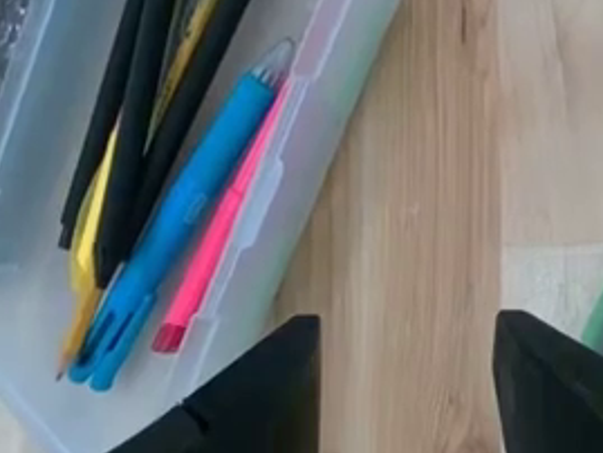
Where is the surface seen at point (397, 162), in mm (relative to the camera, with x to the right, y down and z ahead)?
(28, -19, 211)

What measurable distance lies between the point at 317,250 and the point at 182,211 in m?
0.049

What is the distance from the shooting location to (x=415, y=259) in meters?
0.204

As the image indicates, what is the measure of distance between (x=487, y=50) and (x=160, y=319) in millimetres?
144

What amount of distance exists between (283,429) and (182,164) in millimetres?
191

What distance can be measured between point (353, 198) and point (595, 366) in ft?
0.463

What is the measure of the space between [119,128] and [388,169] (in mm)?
101

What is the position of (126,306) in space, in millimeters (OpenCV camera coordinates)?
(-60, 27, 254)

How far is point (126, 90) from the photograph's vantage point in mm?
260

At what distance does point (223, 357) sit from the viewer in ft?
0.710

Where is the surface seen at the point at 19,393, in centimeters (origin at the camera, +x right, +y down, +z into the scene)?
(-9.8, 5.8, 25.8)

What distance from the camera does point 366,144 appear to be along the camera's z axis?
0.219 m

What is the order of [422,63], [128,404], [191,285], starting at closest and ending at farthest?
[422,63] → [191,285] → [128,404]

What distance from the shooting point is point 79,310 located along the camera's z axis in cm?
26.6

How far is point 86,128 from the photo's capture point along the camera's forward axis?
290mm

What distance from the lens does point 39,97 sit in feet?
0.918

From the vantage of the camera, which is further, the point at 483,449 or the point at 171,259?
the point at 171,259

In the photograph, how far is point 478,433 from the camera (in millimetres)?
187

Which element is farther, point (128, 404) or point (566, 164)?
point (128, 404)

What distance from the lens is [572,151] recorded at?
17.8cm

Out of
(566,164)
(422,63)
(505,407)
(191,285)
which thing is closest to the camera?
(505,407)
